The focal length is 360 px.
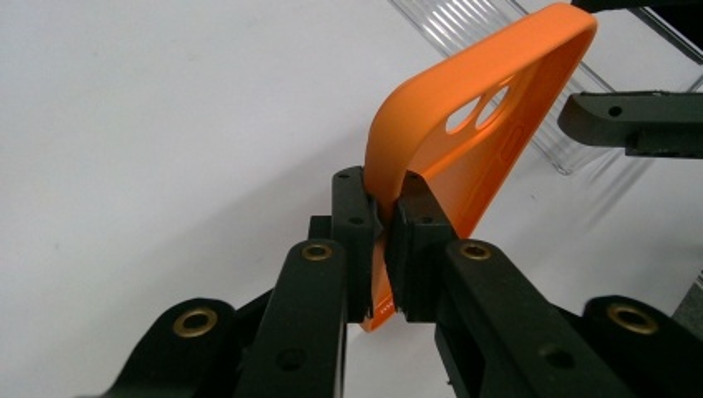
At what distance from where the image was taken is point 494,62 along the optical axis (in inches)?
2.99

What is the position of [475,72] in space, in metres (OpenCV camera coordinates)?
(0.026, -0.027, 0.076)

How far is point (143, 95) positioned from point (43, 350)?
6.42 inches

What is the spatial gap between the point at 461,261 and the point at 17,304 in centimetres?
23.2

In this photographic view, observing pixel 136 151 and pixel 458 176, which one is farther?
pixel 136 151

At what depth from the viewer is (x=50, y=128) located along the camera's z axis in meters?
0.23

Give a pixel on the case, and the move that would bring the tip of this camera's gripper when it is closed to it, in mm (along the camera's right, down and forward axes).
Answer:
(465,156), offset (30, -17, 14)

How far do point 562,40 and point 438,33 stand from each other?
0.27 meters

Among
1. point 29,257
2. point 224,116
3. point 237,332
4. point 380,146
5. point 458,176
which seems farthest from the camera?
point 224,116

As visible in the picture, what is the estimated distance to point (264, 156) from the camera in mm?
245

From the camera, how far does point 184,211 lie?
0.22 m

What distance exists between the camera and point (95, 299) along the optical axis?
19.4 cm

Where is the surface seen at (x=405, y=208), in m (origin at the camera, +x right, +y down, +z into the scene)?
(0.013, 0.002, 0.085)

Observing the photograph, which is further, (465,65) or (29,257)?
(29,257)

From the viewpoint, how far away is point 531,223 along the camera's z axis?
0.864 ft

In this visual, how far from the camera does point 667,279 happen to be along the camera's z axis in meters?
0.27

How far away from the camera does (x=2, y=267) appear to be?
0.19m

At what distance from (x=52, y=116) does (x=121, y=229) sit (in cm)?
9.3
